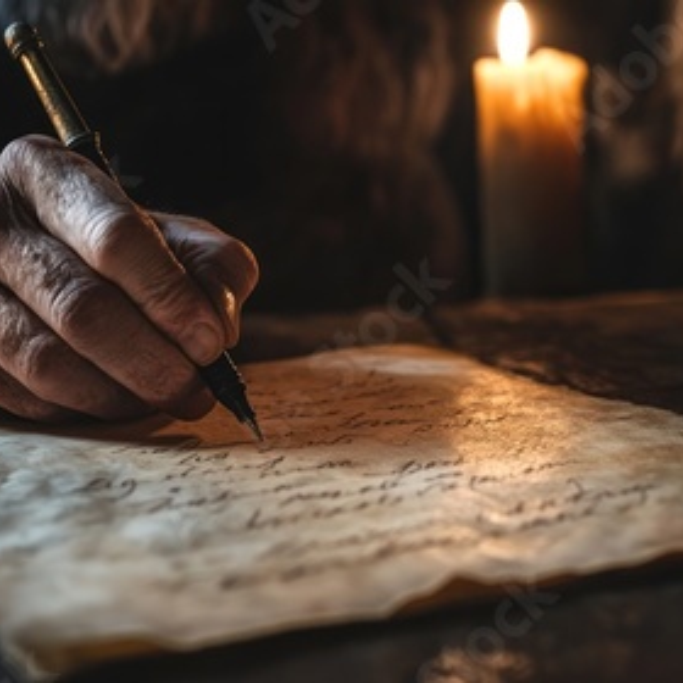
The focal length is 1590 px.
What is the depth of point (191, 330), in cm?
41.6
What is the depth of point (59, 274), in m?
0.421
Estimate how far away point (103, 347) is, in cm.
41.7
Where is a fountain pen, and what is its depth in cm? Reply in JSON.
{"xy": [93, 150], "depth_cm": 45.1}
